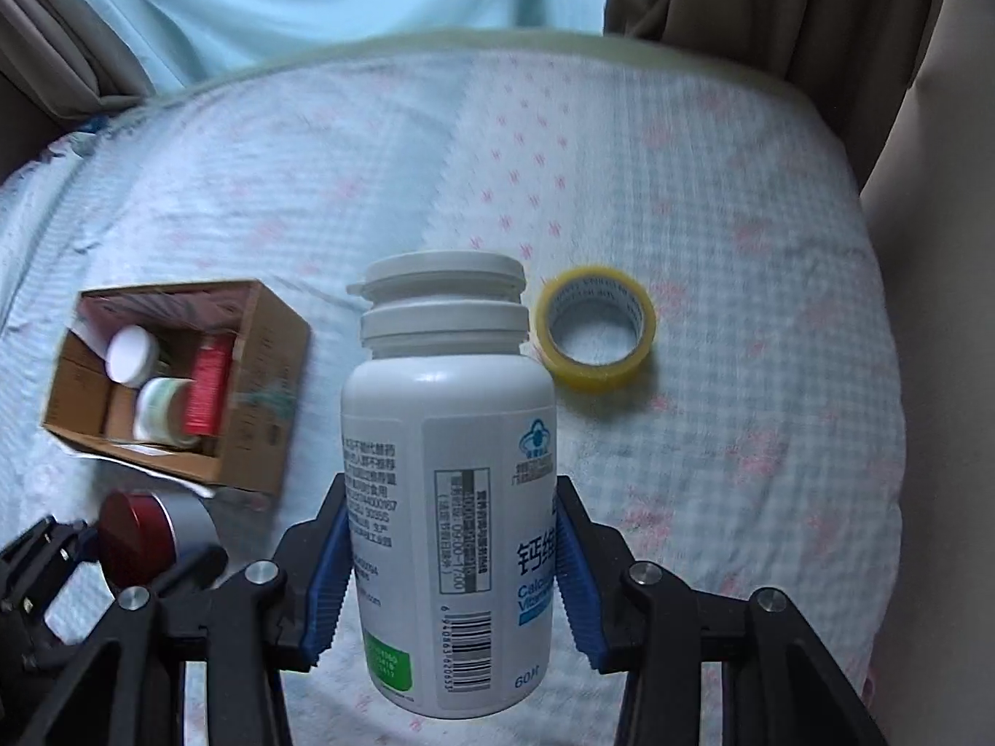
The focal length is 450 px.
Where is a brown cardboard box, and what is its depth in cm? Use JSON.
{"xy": [90, 409], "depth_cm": 41.3}
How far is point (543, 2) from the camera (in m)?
0.61
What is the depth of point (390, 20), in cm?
70.6
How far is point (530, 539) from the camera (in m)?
0.08
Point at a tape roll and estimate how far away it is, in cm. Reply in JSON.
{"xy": [584, 284], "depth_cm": 34.2}
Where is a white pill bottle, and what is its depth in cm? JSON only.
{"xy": [450, 419], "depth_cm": 7.7}
